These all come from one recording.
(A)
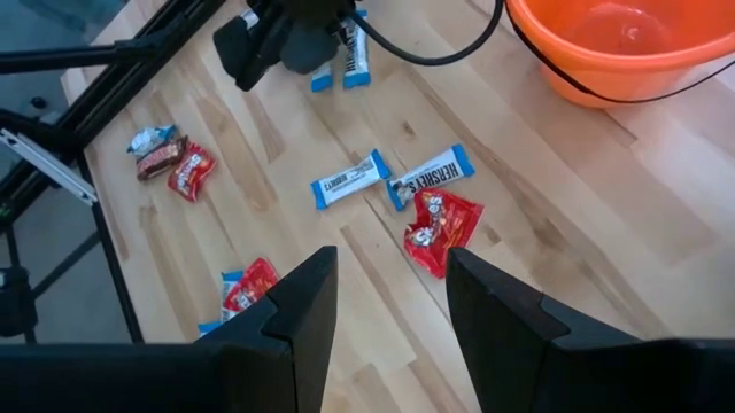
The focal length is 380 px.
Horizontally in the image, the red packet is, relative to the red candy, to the right.
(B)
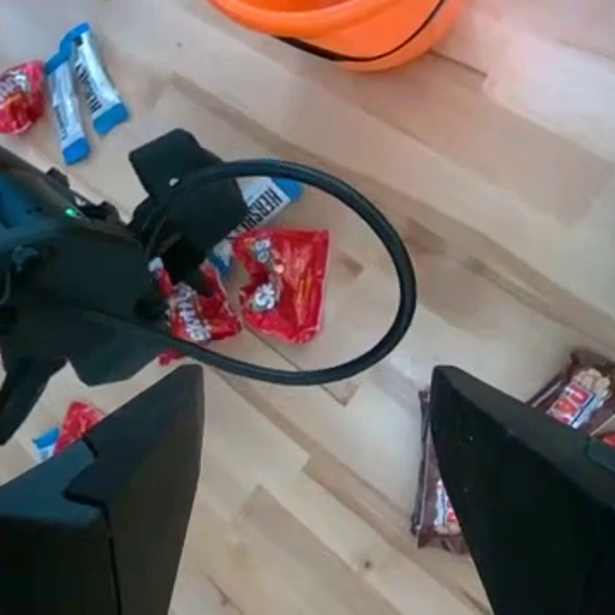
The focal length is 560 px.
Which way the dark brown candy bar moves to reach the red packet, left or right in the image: left.
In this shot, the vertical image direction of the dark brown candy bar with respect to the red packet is down.
